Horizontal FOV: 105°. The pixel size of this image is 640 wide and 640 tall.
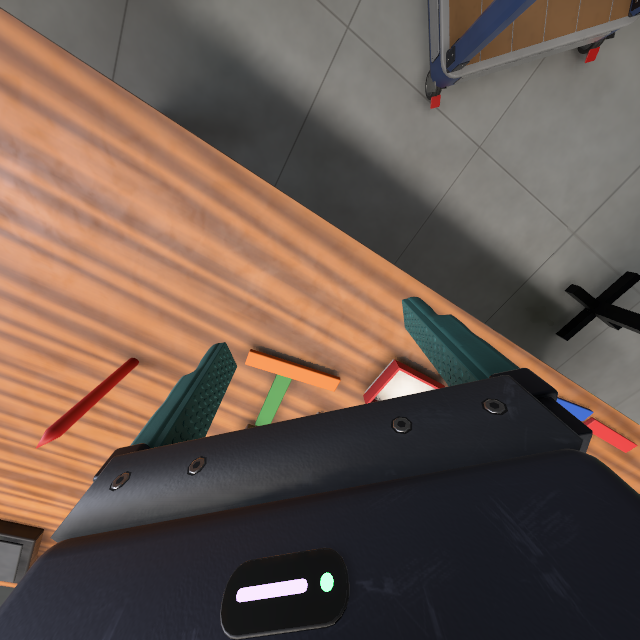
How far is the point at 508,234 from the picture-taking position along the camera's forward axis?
1.059 meters

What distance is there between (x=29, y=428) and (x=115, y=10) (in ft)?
3.891

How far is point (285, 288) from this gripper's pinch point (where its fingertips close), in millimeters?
216

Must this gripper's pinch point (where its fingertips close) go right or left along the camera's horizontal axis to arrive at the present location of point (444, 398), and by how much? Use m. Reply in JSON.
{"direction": "right", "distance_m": 0.033}

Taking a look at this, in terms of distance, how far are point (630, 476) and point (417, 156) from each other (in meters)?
1.127

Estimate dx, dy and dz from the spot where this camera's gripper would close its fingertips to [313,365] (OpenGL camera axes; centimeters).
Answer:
(-0.8, -6.9, -26.5)

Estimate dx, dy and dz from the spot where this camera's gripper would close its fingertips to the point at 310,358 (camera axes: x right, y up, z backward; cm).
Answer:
(-1.3, -5.6, -25.9)

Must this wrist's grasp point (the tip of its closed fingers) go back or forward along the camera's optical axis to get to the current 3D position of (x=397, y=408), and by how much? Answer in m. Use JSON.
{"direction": "back", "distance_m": 0.093}

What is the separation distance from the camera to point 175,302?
0.361m

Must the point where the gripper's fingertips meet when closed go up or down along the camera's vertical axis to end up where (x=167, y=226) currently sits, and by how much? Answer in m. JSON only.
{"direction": "up", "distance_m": 0.131}

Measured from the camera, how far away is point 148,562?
0.043 m

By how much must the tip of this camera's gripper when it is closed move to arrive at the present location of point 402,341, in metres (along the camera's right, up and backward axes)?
(0.140, -0.027, -0.249)

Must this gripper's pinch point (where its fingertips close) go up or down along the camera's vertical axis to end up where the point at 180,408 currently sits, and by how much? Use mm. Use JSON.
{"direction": "down", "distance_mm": 29}

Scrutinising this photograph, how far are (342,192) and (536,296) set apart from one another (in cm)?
107.8

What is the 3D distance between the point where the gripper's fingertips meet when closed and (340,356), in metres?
0.267

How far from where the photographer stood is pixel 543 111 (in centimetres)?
87.5

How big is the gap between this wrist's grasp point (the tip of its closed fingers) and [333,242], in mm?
212

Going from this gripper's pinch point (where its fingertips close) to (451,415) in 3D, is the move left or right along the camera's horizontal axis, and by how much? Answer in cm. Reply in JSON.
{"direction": "right", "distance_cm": 3.3}

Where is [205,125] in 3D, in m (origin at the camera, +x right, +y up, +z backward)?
(-0.409, 0.695, -0.864)

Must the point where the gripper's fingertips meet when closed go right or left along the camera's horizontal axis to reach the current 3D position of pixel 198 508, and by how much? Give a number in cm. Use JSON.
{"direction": "left", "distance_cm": 2.2}
